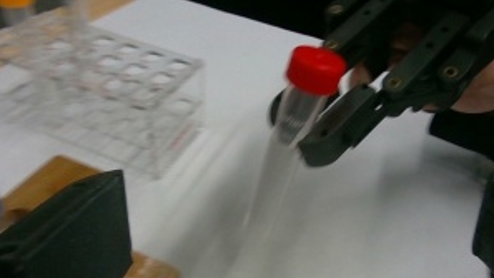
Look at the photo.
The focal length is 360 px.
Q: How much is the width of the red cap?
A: Approximately 19 mm
